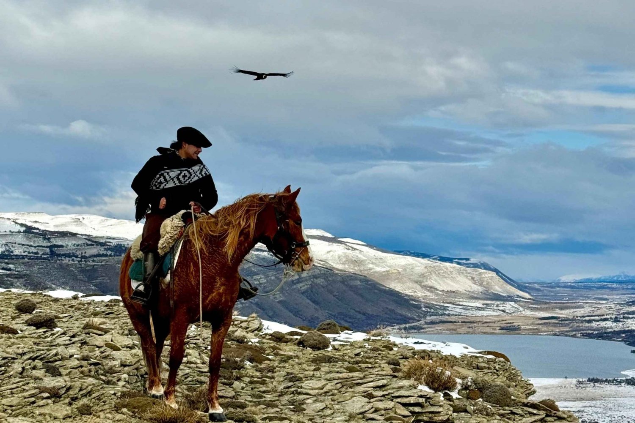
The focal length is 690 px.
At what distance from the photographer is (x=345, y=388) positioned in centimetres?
1545

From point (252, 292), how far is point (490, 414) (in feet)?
21.9

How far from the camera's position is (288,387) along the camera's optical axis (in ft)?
51.9

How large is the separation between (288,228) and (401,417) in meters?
4.99

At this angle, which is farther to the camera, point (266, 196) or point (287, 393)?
point (287, 393)

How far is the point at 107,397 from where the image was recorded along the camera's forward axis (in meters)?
12.4

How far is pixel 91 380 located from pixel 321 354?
27.8ft

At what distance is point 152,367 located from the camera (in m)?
12.6

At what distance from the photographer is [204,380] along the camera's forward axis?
49.0 ft

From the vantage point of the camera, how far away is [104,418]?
11.3 metres

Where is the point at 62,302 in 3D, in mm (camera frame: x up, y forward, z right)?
(-3366, 25219, -9389)

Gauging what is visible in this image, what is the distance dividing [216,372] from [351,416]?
336 cm

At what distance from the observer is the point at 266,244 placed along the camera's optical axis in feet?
36.4

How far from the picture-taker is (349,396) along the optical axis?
579 inches

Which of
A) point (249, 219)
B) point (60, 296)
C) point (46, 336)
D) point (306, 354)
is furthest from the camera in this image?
point (60, 296)

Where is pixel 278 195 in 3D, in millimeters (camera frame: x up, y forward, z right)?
(255, 11141, -637)

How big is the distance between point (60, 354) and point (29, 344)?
4.57 ft

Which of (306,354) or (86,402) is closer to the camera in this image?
(86,402)

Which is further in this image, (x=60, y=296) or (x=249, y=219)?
(x=60, y=296)

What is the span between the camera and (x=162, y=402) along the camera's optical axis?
38.2ft

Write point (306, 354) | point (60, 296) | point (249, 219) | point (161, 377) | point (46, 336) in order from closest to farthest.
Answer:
point (249, 219) < point (161, 377) < point (46, 336) < point (306, 354) < point (60, 296)

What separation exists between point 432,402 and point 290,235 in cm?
612

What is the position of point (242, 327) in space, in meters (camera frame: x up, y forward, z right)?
(-3.91, 23.02, -2.51)
